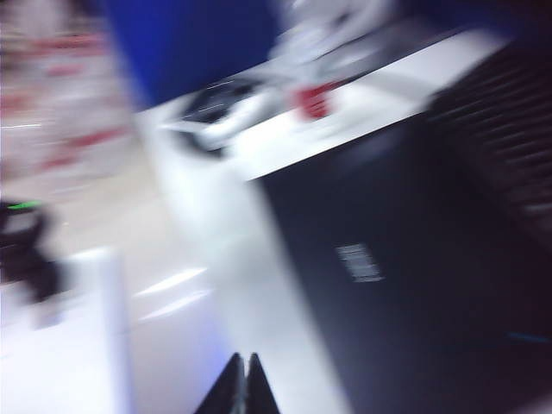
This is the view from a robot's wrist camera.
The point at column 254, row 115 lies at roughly 24.5 in from the camera.
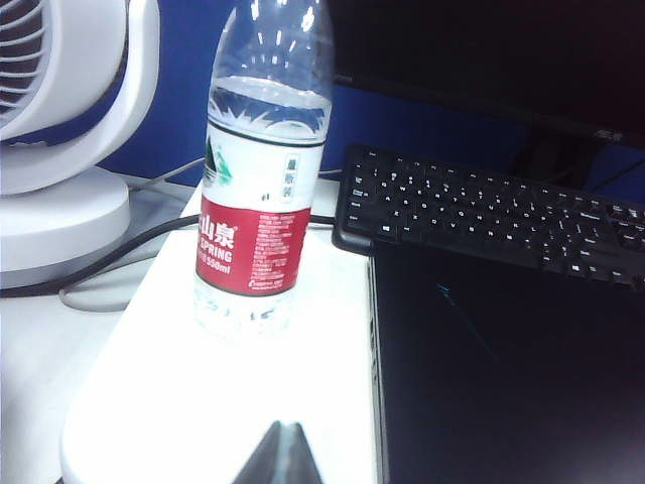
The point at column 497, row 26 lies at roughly 16.5 in from the camera.
